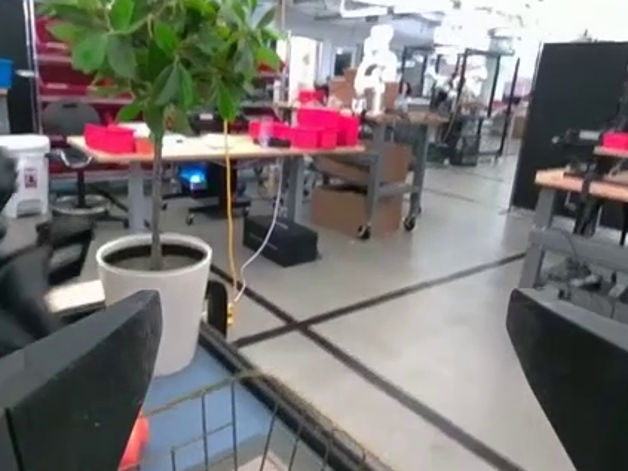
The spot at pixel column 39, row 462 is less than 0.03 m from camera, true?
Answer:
No.
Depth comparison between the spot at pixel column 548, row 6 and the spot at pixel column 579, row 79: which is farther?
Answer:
The spot at pixel column 548, row 6.
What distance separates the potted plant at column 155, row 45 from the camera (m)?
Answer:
0.42 m.
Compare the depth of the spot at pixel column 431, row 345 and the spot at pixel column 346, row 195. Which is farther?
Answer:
The spot at pixel column 346, row 195.
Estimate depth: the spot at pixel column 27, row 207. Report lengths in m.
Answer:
3.15 m.
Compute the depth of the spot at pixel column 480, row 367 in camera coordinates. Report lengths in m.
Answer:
2.08 m.
